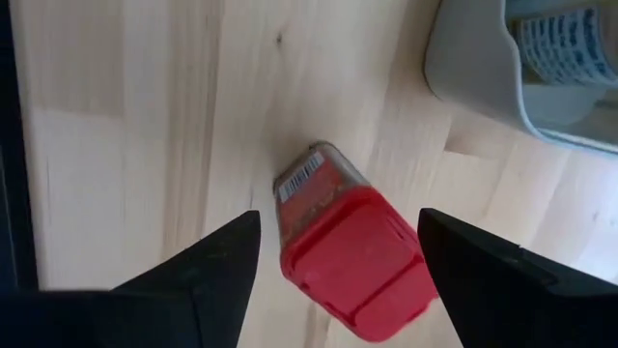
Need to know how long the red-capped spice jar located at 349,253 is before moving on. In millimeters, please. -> Approx. 98 mm
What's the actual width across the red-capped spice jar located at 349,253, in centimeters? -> Approx. 4.7 cm
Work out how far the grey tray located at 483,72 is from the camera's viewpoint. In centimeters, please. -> Approx. 12.4 cm
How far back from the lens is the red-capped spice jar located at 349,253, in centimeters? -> Approx. 11.7 cm
